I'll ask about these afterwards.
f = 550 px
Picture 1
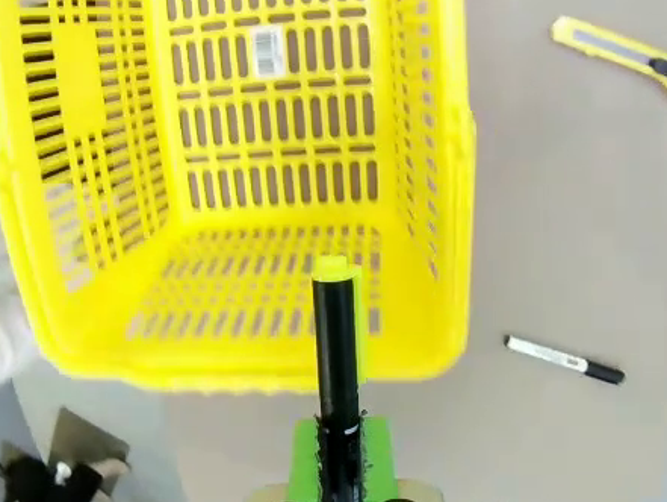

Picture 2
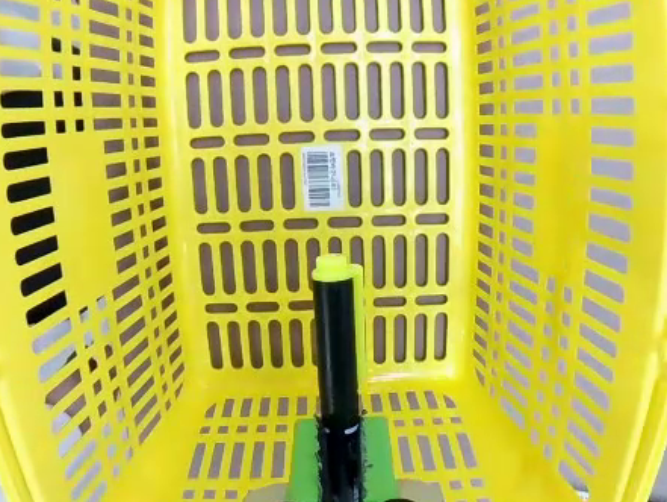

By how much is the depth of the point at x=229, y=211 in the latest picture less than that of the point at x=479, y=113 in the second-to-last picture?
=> 3.3 inches
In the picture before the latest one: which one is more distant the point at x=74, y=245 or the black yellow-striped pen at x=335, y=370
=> the point at x=74, y=245
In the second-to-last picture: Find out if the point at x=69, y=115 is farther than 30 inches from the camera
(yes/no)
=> no
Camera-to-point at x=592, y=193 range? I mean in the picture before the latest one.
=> 17.1 inches
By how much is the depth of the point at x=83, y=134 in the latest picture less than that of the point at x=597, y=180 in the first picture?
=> 8.0 inches
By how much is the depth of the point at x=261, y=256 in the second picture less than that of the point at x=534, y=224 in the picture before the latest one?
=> 4.2 inches
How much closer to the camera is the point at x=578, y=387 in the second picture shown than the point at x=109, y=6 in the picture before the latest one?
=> 5.0 inches
